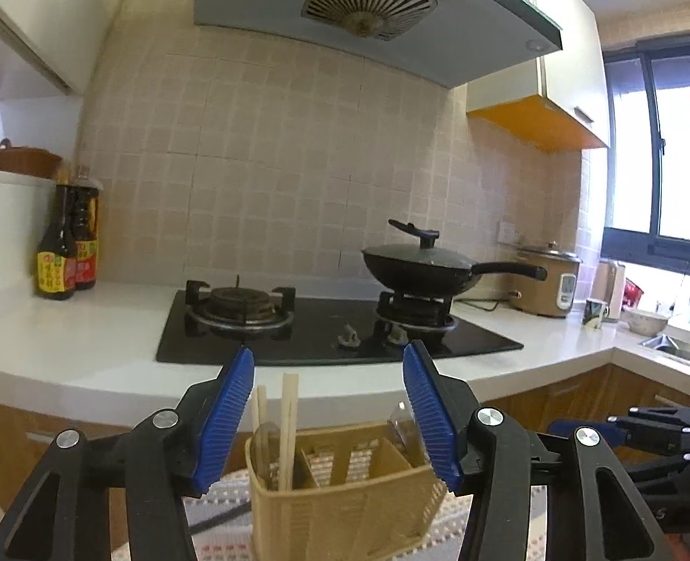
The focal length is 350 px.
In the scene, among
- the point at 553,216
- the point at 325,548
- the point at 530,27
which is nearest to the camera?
the point at 325,548

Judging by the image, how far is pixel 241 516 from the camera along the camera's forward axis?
1.023 feet

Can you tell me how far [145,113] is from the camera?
743mm

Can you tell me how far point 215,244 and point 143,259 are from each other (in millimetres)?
208

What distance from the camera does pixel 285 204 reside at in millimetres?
949

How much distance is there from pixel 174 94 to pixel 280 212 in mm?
458

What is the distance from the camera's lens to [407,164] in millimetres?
1072

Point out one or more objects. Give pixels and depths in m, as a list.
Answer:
- basket (341,507): 0.227 m

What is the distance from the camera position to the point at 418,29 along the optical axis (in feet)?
2.479

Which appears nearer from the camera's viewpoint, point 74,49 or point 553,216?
point 74,49

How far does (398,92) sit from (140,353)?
103.8 centimetres

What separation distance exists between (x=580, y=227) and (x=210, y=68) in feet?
4.939

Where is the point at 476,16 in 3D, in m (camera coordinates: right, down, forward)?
(0.335, -0.640, 0.625)

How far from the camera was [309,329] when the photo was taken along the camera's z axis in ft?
2.181

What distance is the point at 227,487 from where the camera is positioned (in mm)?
351

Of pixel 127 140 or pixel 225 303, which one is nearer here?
pixel 225 303

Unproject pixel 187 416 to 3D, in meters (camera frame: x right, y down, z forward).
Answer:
(-0.044, 0.039, 0.085)

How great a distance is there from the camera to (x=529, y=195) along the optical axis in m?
1.326
